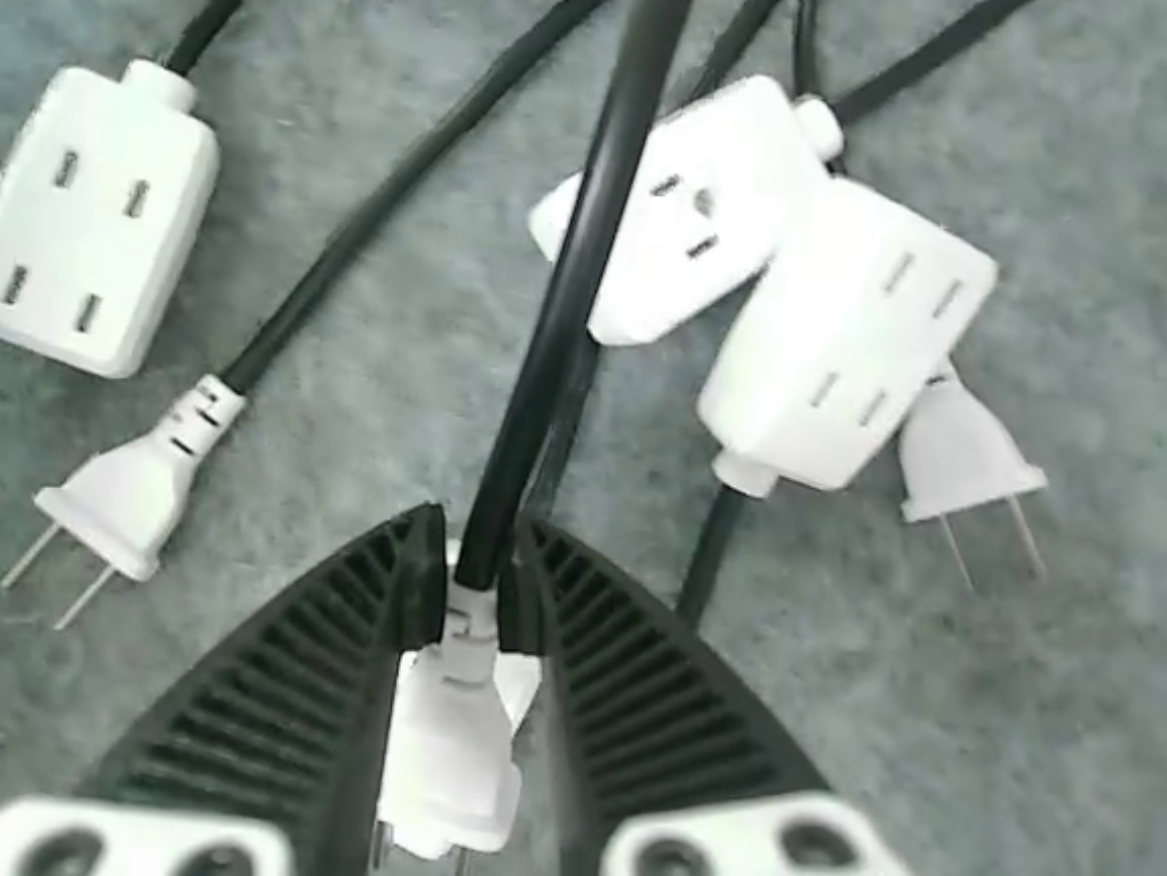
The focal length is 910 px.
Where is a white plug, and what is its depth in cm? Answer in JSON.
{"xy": [450, 757], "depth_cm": 13.0}
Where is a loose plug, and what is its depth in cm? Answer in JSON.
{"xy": [126, 500], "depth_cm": 16.8}
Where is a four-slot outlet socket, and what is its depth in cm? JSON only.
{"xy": [81, 217], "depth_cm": 16.0}
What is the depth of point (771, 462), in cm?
16.4
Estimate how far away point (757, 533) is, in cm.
18.0
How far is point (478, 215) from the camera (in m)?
0.181
